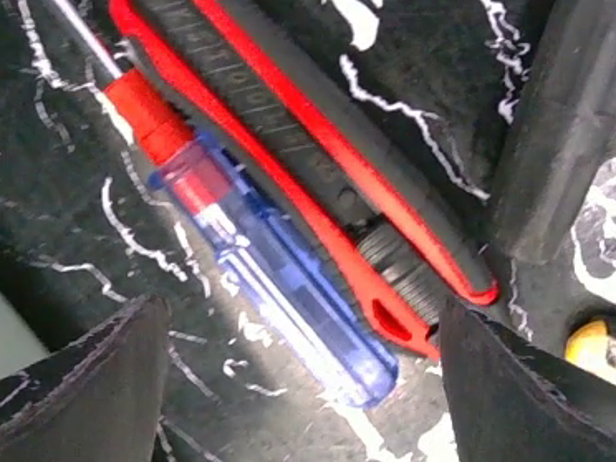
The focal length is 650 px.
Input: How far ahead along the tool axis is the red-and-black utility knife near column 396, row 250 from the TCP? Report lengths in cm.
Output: 3
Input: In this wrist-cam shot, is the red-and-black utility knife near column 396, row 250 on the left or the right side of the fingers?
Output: right
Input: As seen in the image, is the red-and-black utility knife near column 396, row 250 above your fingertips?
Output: yes
